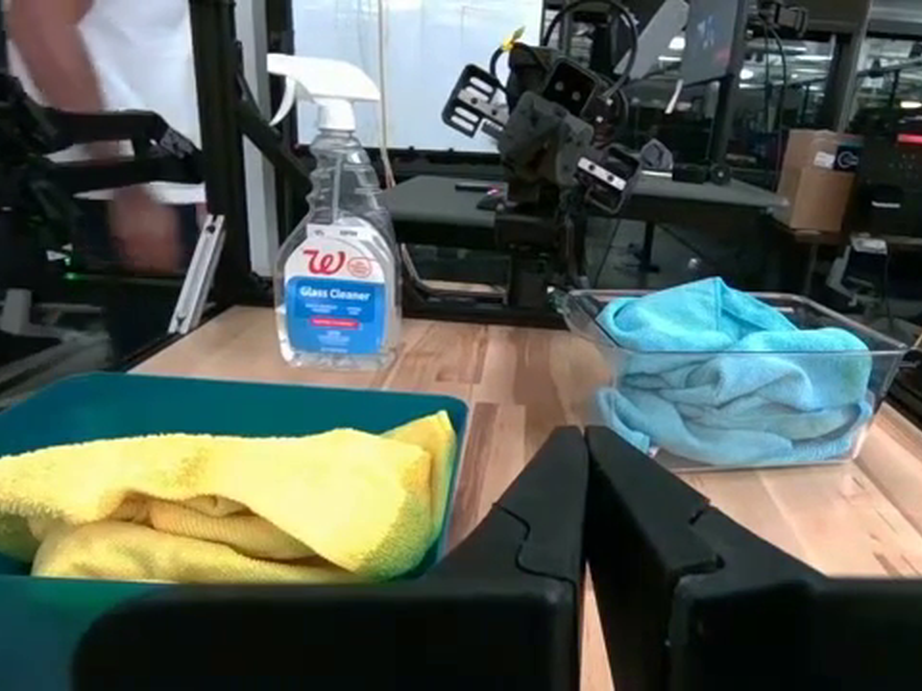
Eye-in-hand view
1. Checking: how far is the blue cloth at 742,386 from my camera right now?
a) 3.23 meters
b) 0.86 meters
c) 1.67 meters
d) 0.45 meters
d
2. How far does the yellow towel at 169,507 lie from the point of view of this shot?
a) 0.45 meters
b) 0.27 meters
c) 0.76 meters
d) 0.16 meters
b
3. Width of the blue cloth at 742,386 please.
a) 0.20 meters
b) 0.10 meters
a
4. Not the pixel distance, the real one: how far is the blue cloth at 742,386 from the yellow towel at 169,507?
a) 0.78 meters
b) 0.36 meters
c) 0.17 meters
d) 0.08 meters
b
